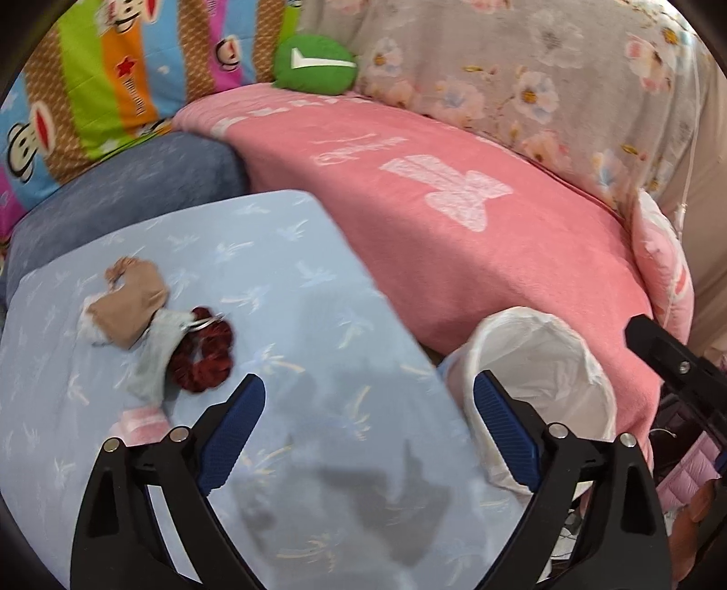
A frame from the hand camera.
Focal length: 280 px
Along the camera's viewing axis, the dark red scrunchie at (205, 356) is 221 millimetres out.
The estimated depth of the grey-white scrap at (157, 354) from the camera is 197 millimetres.
The estimated depth of the pink blanket at (455, 218) from the camera is 395 millimetres.
The camera is separated from the light blue cushion at (282, 291) by 307 millimetres.
The front-to-back separation from the tan crumpled wad at (130, 307) back to the spot at pixel (217, 279) is 94 millimetres.
Of the green check-mark cushion at (316, 64) and the white-lined trash bin at (541, 377), the one in front from the camera's view is the white-lined trash bin.
